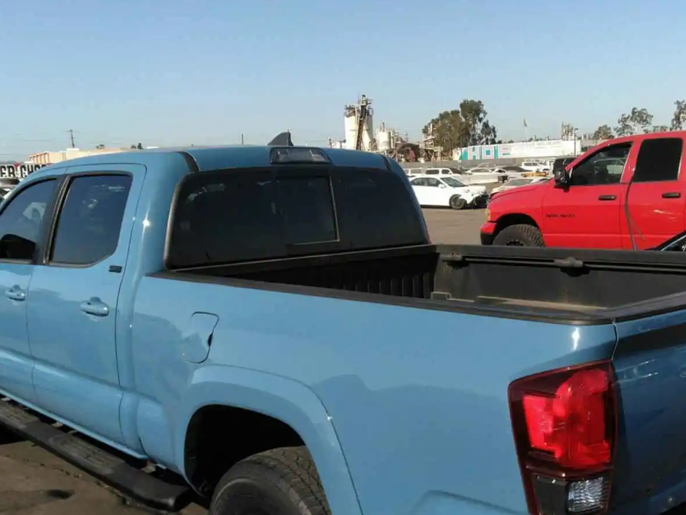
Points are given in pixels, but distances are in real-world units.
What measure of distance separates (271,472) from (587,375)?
126 cm

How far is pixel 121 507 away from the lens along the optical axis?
4.59 metres

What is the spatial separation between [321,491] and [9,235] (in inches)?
122

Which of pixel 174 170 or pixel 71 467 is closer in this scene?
pixel 174 170

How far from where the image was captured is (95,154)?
181 inches

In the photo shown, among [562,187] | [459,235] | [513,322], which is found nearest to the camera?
[513,322]

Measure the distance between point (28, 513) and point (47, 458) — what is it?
3.25 feet

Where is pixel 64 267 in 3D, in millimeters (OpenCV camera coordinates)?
(-1410, 55, 4065)

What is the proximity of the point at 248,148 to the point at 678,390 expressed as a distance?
8.41 ft

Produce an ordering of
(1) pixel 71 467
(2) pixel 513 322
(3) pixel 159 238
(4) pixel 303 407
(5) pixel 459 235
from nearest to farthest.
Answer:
(2) pixel 513 322 < (4) pixel 303 407 < (3) pixel 159 238 < (1) pixel 71 467 < (5) pixel 459 235

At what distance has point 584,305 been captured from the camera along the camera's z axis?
383cm

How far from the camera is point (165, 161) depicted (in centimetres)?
371

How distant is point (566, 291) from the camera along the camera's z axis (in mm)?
3907

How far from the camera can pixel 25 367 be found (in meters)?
4.42

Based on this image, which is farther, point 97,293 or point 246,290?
point 97,293

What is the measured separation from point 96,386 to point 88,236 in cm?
76

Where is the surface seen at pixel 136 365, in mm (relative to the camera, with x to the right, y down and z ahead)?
(-891, 470, 3402)

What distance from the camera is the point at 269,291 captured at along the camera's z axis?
2755 mm

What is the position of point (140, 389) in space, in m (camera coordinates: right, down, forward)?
(-0.88, 0.58, 3.42)

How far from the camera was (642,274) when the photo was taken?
11.8 ft

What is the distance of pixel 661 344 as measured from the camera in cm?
203

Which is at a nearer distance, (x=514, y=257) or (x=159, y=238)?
(x=159, y=238)

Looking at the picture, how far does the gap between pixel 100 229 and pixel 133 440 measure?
1059 millimetres
